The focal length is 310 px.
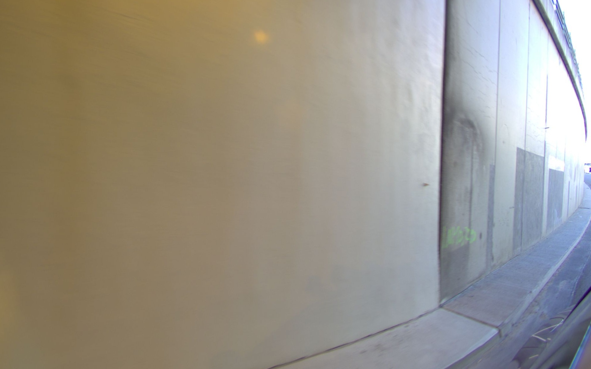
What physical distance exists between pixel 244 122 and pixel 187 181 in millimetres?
556

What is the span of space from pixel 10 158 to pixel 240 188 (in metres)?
1.28

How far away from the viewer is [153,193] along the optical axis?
6.35 feet

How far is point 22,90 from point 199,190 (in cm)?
106

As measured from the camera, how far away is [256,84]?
219 centimetres

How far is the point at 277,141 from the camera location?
90.4 inches

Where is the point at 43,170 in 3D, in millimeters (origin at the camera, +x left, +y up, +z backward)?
(1399, 77, -1710)

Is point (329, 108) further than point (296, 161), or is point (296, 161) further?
point (329, 108)

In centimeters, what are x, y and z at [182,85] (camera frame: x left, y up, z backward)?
(72, 61, -197)

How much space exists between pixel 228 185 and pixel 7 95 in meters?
1.27

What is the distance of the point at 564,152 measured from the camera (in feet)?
31.6

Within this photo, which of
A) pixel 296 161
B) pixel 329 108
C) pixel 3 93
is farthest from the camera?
pixel 329 108

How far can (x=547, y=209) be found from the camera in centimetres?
776

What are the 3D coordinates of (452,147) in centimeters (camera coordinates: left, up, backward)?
(-183, 41, -366)

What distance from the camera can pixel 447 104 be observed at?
11.6ft

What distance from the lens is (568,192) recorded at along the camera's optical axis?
10849 mm

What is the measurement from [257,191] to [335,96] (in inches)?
39.3

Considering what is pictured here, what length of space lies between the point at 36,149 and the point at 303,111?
169 cm

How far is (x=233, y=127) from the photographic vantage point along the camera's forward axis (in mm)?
2177

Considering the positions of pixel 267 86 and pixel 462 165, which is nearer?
pixel 267 86

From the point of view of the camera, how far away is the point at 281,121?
2346 mm

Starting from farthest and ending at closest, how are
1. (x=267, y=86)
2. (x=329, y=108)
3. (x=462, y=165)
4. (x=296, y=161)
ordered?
(x=462, y=165) > (x=329, y=108) > (x=296, y=161) > (x=267, y=86)

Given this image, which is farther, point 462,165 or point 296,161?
point 462,165
